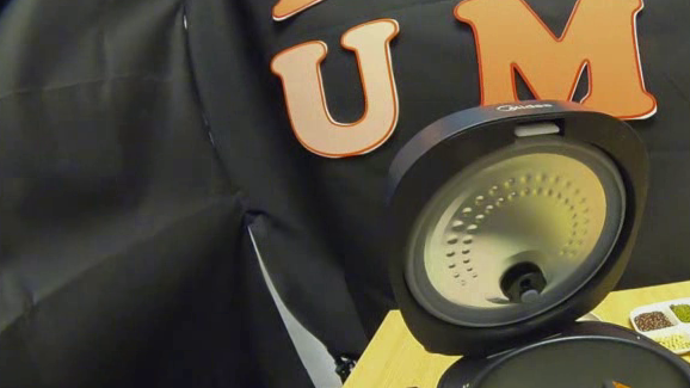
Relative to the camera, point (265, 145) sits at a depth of 98 centimeters.
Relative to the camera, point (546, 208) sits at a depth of 27 centimeters.
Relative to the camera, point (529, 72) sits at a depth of 60 centimeters.
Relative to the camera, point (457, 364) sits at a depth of 33 centimeters.
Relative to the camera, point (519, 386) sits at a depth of 30 centimeters.
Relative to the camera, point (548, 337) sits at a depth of 32 centimeters.
